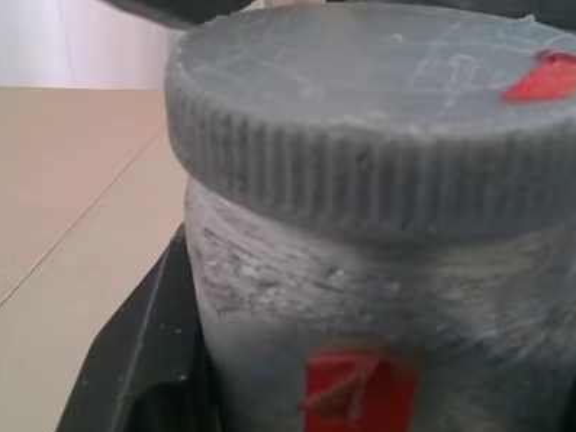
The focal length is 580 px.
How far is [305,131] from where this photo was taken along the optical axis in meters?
0.053

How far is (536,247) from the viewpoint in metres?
0.056

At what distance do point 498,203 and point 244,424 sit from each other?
1.45 inches

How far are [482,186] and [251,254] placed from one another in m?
0.023

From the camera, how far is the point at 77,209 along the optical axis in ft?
1.582

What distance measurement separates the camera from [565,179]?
0.054 metres

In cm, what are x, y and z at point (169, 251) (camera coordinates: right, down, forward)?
(-1.6, 0.5, 7.8)

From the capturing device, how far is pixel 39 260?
0.416 m

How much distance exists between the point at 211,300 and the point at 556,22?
8.5cm

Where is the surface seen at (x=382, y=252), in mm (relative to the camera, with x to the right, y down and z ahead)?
(9, 3, 54)

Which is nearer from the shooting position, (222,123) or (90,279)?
(222,123)

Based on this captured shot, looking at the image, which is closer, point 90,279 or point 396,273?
point 396,273

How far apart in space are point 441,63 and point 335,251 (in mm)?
25

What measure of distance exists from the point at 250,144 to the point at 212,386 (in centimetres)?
2.9

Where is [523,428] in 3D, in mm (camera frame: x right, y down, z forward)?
(25, 23, 62)

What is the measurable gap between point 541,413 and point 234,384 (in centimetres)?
3.4

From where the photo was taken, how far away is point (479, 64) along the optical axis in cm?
6.2

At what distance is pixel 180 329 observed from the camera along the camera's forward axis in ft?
0.216

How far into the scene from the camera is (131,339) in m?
0.065

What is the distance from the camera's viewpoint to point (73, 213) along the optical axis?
0.475 metres
